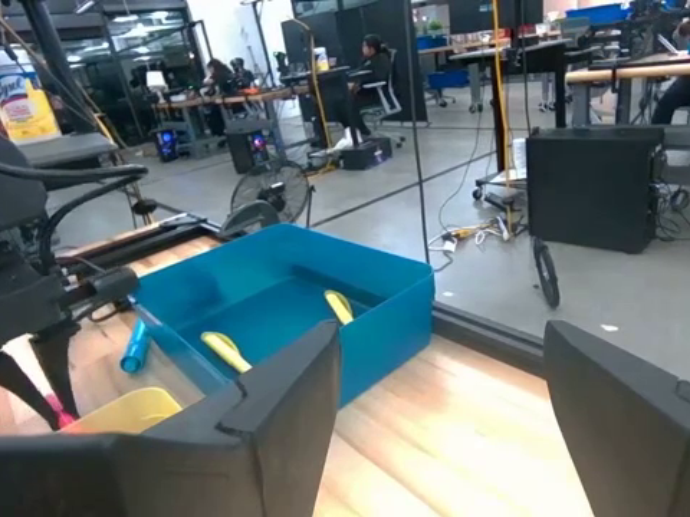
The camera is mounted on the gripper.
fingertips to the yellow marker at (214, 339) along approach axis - 0.282 metres
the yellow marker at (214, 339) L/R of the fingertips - left
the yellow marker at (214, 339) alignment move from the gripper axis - 0.183 metres to the left and 0.162 metres down
